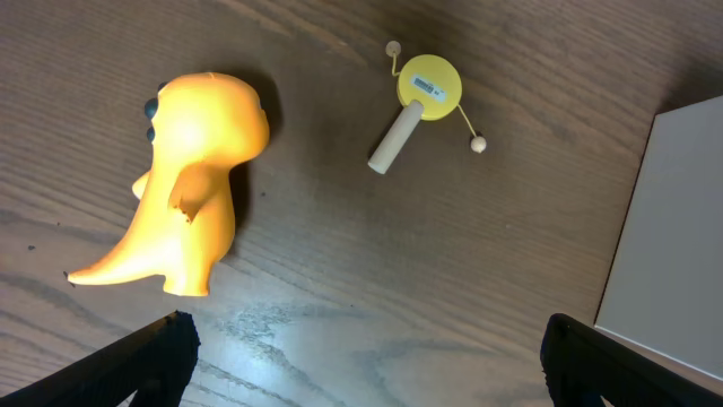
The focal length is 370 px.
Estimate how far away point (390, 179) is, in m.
0.283
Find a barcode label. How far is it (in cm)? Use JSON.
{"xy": [420, 83], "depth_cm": 27.6}
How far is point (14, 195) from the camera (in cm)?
25.6
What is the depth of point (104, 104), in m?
0.264
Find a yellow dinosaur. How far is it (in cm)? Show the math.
Pixel: (209, 130)
Edges: (141, 277), (233, 78)
Span in the image = sqrt((233 - 141)^2 + (277 - 78)^2) = 219 px
True span ≈ 13.0 cm
Depth = focal length * true span / span in the image = 370 * 13.0 / 219 = 22.0 cm
